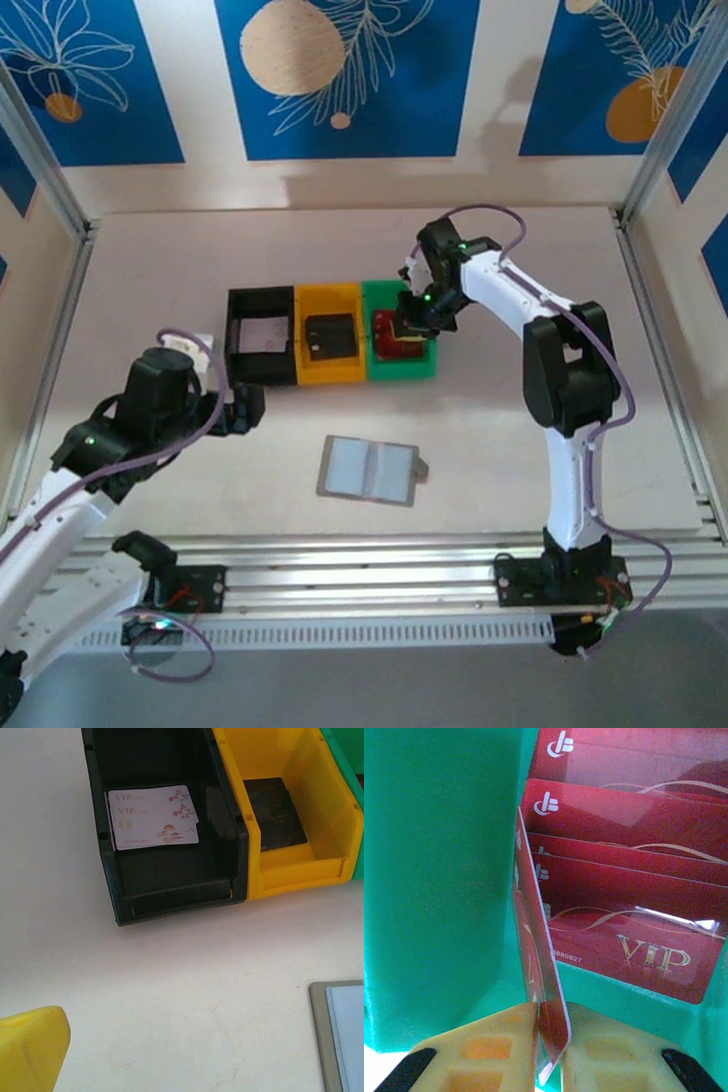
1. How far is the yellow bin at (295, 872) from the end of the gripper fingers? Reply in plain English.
22.2 centimetres from the fingertips.
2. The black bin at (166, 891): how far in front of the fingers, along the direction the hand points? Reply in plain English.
16.6 centimetres more.
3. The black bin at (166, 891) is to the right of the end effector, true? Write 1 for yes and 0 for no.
0
